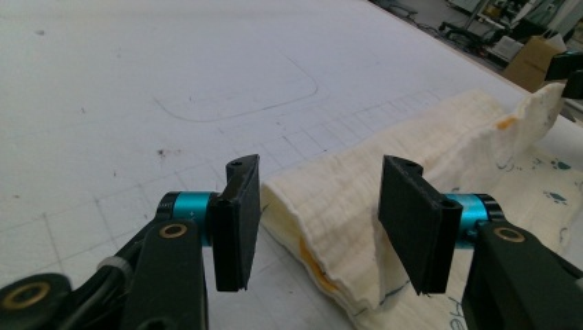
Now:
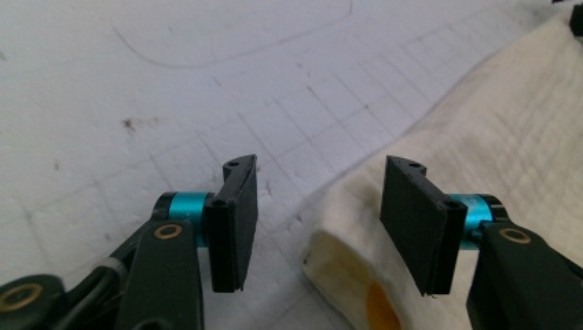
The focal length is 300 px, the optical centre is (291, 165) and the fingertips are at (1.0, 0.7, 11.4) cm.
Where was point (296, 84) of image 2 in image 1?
[275, 134]
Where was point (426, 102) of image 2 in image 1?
[371, 149]
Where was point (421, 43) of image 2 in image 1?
[368, 112]
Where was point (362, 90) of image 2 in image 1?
[322, 140]
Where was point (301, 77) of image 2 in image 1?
[279, 130]
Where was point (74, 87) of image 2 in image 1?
[127, 129]
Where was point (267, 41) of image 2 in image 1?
[256, 108]
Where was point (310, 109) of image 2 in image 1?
[284, 150]
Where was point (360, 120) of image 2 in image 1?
[321, 158]
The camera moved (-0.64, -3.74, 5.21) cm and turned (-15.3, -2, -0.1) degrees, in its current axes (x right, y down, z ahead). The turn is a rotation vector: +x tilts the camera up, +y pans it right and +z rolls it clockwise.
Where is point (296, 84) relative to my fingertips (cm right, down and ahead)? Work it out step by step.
In image 1: (275, 134)
Lens distortion: small
Corrected for the turn = (275, 134) rotated by (15.3, 2, 0.1) degrees = (285, 49)
Shift in y = 49 - 84 = -35 px
Pixels from centre = 49 - 165 = -116 px
Depth = (focal length * move down - pixels from centre * move ahead) / shift = (300 * (-3.74) - (-116) * 5.21) / (-35) = (-1122 - (-604.36)) / (-35) = -517.64 / (-35) = 14.8 cm
Right of the camera = (x - centre x) * depth / focal length = (296 - 291) * 14.8 / 300 = 0.2 cm
Down from the camera = (y - centre y) * depth / focal length = (84 - 165) * 14.8 / 300 = -4.0 cm
From the fingertips = (right, down, depth) - fingertips = (0.2, -4.0, 14.8) - (1.0, 0.7, 11.4) = (-0.8, -4.7, 3.4) cm
Between the fingers? no
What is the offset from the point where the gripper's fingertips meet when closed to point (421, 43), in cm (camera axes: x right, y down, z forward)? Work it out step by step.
In image 1: (368, 112)
Lens distortion: small
Corrected for the turn = (368, 112) rotated by (15.3, 2, 0.1) degrees = (387, 22)
Shift in x = 387 - 421 = -34 px
Pixels from centre = 387 - 291 = 96 px
Depth = (focal length * move right - pixels from centre * move ahead) / shift = (300 * (-0.64) - 96 * 5.21) / (-34) = (-192 - 500.16) / (-34) = -692.16 / (-34) = 20.4 cm
Right of the camera = (x - centre x) * depth / focal length = (421 - 291) * 20.4 / 300 = 8.8 cm
Down from the camera = (y - centre y) * depth / focal length = (43 - 165) * 20.4 / 300 = -8.3 cm
From the fingertips = (right, down, depth) - fingertips = (8.8, -8.3, 20.4) - (1.0, 0.7, 11.4) = (7.8, -9.0, 9.0) cm
Between the fingers? no
